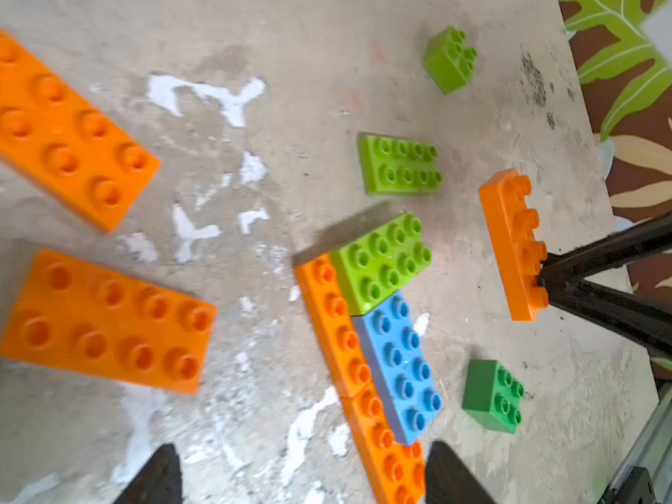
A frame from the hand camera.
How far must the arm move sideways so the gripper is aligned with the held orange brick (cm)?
9.7 right
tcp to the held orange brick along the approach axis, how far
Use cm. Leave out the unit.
11.1
